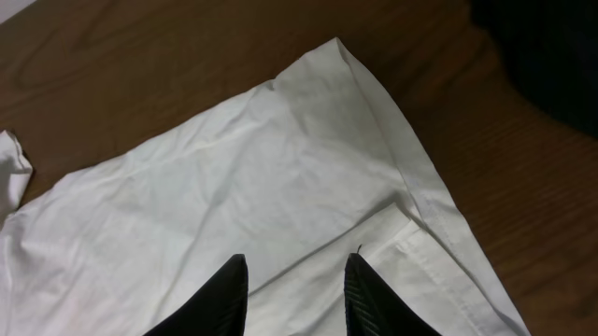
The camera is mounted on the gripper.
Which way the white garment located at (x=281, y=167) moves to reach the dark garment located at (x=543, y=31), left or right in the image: right.
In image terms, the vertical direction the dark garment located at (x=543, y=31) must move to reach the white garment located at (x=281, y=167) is down.
